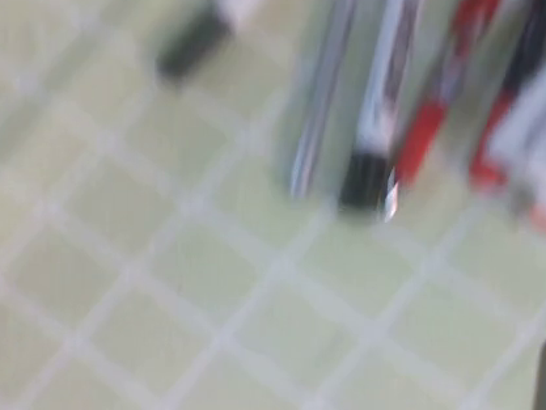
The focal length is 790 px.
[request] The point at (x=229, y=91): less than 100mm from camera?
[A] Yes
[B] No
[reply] B
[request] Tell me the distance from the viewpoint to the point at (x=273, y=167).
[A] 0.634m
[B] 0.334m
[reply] B
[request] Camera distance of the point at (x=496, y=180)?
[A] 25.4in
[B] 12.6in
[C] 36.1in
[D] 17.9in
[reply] B
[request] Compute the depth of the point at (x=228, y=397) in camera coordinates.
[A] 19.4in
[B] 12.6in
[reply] B
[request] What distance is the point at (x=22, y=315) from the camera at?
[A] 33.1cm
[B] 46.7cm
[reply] A
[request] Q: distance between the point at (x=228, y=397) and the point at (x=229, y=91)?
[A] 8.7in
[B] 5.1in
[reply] B
